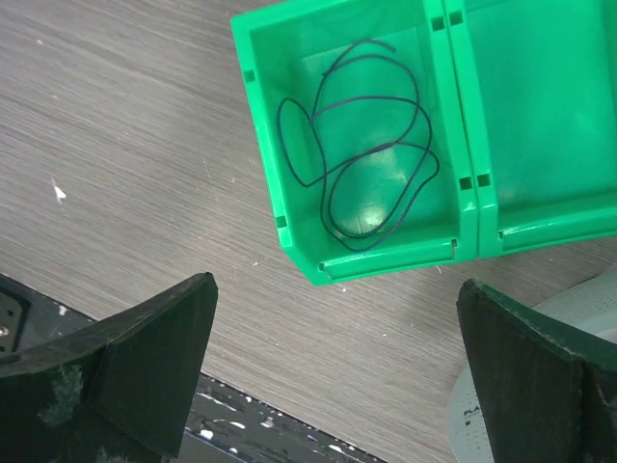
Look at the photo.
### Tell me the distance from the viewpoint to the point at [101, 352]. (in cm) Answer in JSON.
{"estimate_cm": 8.5}

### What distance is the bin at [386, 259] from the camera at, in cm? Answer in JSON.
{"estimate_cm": 29.0}

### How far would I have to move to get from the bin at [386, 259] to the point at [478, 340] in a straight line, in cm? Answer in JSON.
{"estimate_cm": 16.8}

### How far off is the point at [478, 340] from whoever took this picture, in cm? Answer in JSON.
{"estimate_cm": 12.2}

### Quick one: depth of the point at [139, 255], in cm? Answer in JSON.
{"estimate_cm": 38.1}

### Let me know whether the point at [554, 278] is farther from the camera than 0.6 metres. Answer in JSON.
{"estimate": false}

